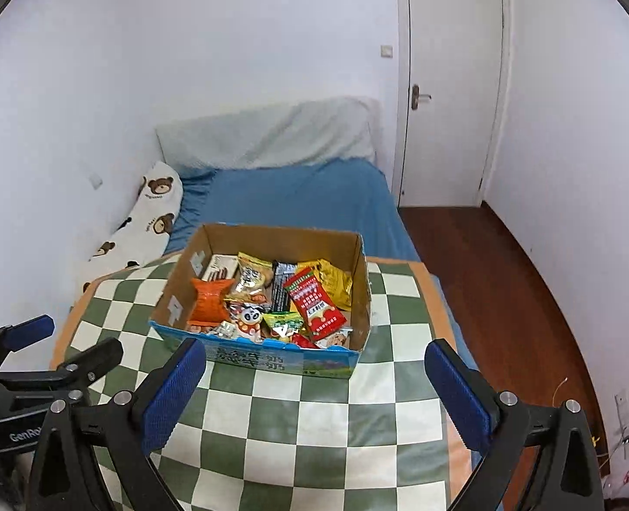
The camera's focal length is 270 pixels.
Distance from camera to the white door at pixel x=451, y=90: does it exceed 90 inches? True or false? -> false
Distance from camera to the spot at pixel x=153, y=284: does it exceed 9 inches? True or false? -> true
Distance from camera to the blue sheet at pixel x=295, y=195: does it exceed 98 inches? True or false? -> false
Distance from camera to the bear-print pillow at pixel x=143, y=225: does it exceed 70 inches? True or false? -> false
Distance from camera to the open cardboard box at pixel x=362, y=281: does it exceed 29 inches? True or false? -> false
